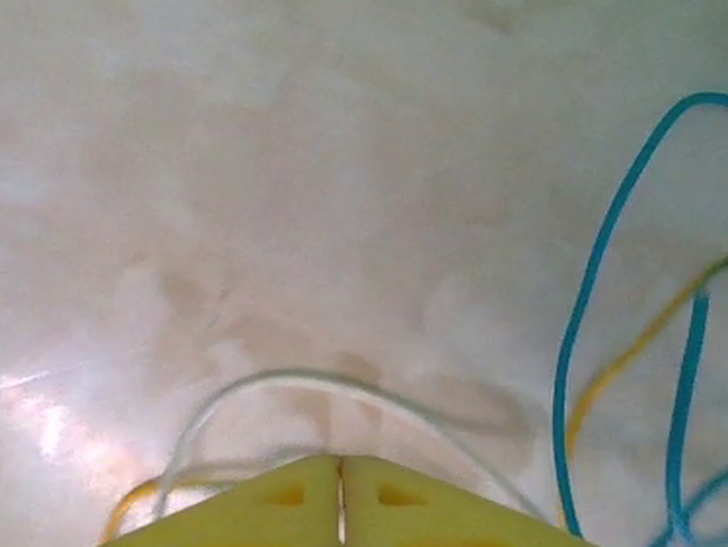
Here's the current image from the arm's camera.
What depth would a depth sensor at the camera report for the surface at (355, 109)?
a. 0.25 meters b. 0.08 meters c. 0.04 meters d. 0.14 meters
d
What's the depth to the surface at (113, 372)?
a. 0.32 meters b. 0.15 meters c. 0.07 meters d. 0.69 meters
b
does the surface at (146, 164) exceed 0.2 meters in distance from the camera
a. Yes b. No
b
